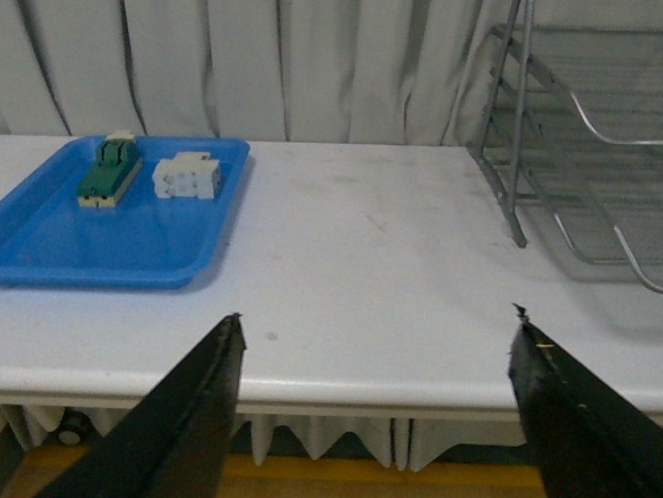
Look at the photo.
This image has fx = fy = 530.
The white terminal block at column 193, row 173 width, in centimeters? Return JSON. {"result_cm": 8.2}
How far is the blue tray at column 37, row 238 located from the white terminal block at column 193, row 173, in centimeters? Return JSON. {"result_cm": 18.7}
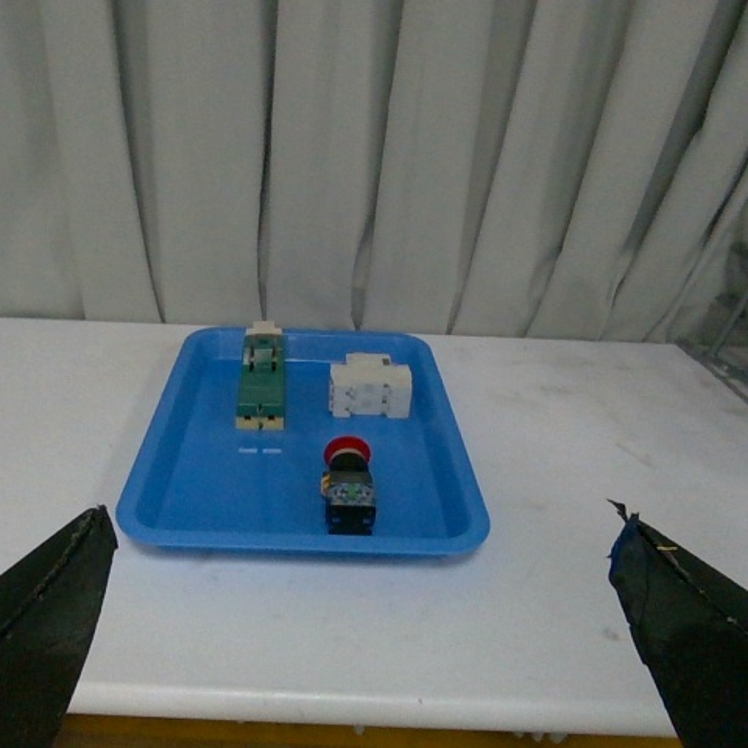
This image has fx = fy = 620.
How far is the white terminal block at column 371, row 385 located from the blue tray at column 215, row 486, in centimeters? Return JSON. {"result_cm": 17.3}
